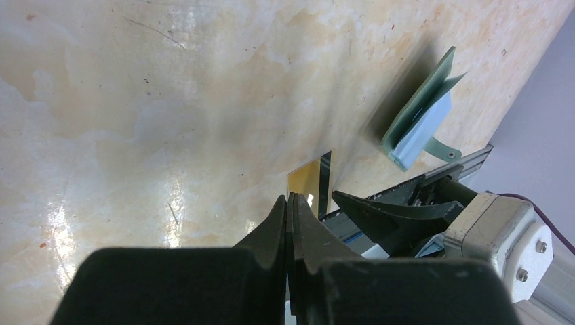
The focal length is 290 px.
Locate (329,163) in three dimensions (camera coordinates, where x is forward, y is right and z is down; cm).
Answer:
(26.2, 3.3, 0.1)

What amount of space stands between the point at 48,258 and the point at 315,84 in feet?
0.574

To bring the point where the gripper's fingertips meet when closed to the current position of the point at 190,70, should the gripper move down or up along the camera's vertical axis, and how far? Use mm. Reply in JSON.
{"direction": "up", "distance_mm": 62}

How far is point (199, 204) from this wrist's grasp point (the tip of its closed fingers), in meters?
0.069

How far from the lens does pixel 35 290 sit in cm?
14.2

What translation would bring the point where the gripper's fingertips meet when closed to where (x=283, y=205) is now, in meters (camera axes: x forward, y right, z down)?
(-0.022, -0.004, -0.001)

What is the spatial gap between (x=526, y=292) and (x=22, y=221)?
226 millimetres

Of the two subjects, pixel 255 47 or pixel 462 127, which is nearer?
pixel 255 47

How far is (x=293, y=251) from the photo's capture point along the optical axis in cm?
8.3

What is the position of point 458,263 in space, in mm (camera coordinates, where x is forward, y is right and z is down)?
(33, 19, 12)

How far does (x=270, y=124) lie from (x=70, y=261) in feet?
0.426

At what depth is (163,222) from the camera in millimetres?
173

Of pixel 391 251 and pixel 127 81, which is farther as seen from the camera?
pixel 391 251

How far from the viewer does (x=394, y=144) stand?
28.0cm

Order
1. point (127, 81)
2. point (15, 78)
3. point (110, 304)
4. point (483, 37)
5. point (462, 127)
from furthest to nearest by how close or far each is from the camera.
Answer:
point (462, 127) > point (483, 37) > point (127, 81) > point (15, 78) > point (110, 304)

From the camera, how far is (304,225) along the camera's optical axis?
10.2 cm

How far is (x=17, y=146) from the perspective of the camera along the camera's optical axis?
4.25 inches

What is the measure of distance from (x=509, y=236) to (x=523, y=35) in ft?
1.507

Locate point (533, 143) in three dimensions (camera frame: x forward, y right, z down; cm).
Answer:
(65.7, 54.9, -4.4)

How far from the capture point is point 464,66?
35.1cm

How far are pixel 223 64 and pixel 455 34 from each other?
0.259 meters

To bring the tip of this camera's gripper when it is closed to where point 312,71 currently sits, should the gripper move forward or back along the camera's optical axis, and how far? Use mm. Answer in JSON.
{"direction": "forward", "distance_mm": 39}

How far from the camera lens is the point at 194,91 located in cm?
14.3

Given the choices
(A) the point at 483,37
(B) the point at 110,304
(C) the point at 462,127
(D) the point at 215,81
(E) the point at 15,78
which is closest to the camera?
(B) the point at 110,304

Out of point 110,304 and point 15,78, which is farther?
point 15,78

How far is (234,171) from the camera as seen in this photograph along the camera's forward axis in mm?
190

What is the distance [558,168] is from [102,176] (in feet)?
2.736
